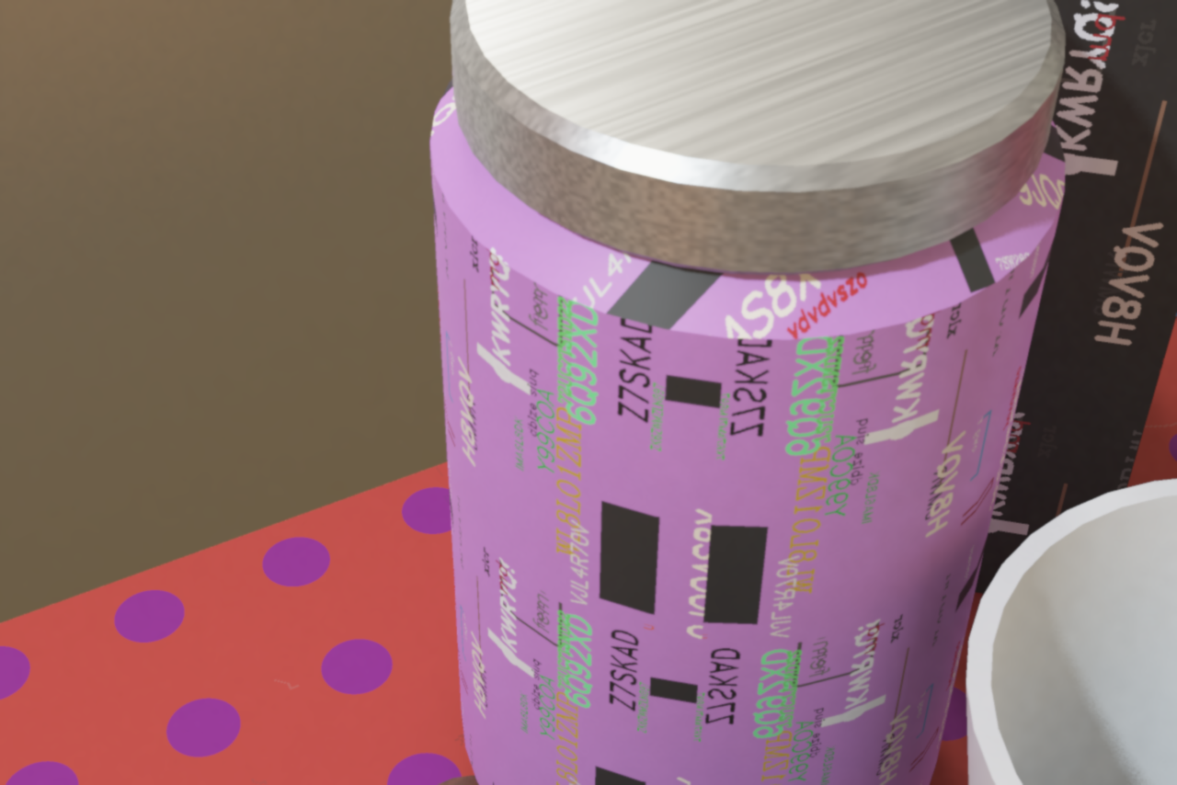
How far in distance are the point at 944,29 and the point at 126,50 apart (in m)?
0.47

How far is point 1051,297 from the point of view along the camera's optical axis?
0.974ft

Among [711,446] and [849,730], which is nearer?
[711,446]

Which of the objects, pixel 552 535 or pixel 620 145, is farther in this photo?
pixel 552 535

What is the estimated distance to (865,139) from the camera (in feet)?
0.67

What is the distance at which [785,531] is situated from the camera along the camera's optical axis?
230 mm

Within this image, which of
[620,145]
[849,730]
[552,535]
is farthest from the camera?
[849,730]

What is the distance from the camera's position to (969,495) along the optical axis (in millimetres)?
246

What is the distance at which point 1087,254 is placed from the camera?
290mm

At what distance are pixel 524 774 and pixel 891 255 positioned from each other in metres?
0.11

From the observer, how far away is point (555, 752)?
0.27 m

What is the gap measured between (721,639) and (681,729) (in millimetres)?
20

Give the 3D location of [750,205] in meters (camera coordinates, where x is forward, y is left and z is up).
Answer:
(0.201, -0.017, 0.020)

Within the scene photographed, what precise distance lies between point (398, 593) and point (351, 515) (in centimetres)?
2.3

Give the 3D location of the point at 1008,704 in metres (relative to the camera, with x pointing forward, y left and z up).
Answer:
(0.253, -0.057, -0.042)

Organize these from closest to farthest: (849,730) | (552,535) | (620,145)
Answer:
1. (620,145)
2. (552,535)
3. (849,730)

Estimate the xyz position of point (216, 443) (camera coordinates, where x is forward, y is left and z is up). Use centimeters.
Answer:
(76.3, 15.2, -2.1)

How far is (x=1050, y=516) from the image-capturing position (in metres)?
0.33

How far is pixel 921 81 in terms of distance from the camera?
21.2 cm

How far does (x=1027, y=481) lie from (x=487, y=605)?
0.11 metres

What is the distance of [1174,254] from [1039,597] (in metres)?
0.07

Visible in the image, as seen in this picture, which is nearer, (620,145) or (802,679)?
(620,145)

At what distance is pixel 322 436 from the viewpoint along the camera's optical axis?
79.0 centimetres
